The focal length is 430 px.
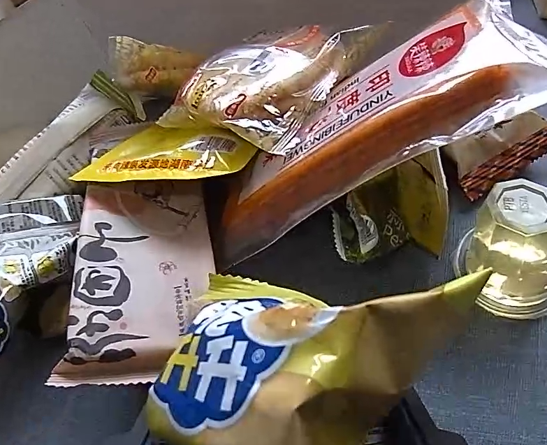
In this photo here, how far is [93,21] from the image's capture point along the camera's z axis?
0.922 feet

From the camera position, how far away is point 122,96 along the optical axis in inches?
11.06

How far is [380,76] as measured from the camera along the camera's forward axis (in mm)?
143

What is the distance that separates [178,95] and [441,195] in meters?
0.134

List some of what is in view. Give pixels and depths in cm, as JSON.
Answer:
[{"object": "beige packet", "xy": [142, 283], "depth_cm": 15.4}, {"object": "orange-red biscuit pack", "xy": [399, 123], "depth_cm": 12.5}, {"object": "jelly cup", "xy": [518, 249], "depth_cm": 12.5}, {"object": "yellow chip bag", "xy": [280, 417], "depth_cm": 7.0}]

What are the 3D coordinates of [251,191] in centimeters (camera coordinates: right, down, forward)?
(-0.8, -1.2, 16.8)

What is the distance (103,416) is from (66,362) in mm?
36

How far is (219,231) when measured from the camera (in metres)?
0.177

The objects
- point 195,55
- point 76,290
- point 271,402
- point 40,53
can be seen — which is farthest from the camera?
point 40,53

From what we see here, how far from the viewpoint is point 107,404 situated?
0.496 ft

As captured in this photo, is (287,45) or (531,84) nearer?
(531,84)

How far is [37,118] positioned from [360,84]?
2.821 feet

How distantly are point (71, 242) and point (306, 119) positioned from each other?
112 millimetres

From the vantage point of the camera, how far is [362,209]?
143 millimetres

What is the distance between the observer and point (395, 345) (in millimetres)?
77

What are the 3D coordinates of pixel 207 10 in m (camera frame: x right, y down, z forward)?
(-0.042, -0.138, 0.251)

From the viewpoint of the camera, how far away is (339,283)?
160mm

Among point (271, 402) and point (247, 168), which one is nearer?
point (271, 402)
